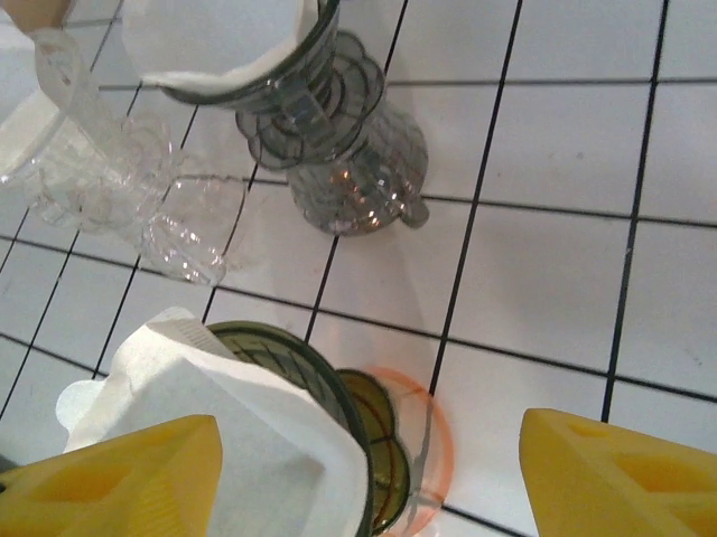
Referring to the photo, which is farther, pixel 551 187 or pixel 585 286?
pixel 551 187

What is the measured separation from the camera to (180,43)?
0.632ft

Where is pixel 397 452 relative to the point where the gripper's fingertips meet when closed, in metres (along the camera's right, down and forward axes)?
(0.016, 0.047, 0.106)

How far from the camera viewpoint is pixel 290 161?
26.2 cm

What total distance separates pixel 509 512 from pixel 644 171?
227mm

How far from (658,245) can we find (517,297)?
0.287 feet

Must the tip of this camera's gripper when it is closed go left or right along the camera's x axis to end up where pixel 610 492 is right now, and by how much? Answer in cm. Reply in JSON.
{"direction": "right", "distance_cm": 3.3}

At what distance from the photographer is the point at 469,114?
33.7 centimetres

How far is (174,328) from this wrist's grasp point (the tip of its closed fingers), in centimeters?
8.7

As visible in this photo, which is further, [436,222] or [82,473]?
[436,222]

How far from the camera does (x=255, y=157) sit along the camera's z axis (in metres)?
0.27

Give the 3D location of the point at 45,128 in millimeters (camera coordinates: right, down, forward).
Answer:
(-159, -74, 223)

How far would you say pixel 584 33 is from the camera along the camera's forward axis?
0.32 meters

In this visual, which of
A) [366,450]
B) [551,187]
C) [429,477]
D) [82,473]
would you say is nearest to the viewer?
[82,473]

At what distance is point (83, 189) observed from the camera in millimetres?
259

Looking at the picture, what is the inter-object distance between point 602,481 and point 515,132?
0.30 metres

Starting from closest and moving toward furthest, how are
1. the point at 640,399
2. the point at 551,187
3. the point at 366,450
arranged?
1. the point at 366,450
2. the point at 640,399
3. the point at 551,187

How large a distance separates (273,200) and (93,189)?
5.76 inches

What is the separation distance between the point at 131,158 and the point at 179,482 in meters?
0.27

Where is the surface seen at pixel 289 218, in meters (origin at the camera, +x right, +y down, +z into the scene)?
(-0.057, -0.046, 0.370)

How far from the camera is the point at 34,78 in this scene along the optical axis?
0.21 meters

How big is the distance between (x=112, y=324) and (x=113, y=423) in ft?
0.94

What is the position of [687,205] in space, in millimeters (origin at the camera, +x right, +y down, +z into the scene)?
(200, -41, 266)

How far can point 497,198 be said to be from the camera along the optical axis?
310 mm

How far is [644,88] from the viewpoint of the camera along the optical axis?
0.30 m

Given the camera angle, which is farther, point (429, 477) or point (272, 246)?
point (272, 246)

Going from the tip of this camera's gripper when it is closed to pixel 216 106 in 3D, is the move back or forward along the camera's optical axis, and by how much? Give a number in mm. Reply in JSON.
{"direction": "forward", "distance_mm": 104}
